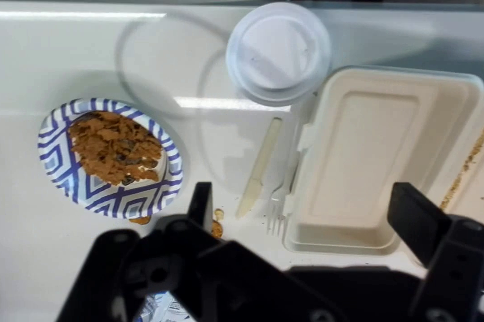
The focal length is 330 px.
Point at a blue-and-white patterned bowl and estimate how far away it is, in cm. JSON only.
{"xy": [134, 201], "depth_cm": 38.7}
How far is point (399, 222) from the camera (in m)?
0.152
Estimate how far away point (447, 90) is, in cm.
30.0
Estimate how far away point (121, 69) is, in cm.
32.4
